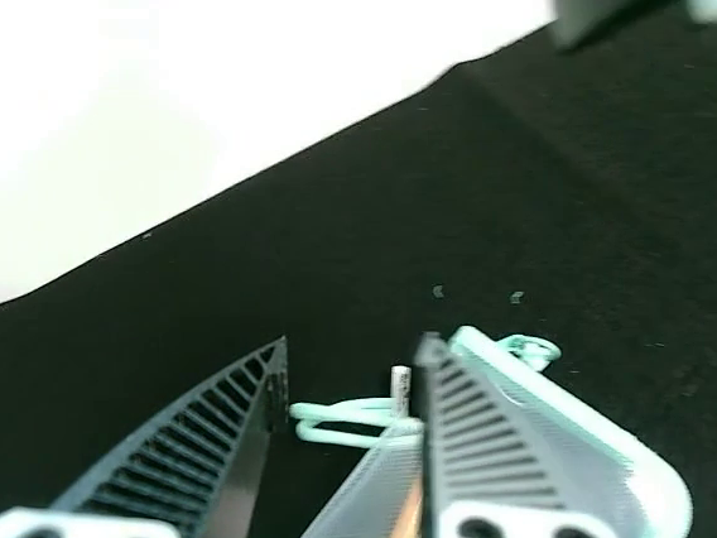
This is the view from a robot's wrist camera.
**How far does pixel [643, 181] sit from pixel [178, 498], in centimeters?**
Roughly 34.7 cm

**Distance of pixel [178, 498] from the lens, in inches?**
Roughly 3.4 in

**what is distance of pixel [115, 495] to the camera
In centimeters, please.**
Roughly 8.5 cm

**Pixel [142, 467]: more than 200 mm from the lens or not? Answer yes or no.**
No

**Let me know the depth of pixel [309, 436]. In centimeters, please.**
Roughly 30.0 cm

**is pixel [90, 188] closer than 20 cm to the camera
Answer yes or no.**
No

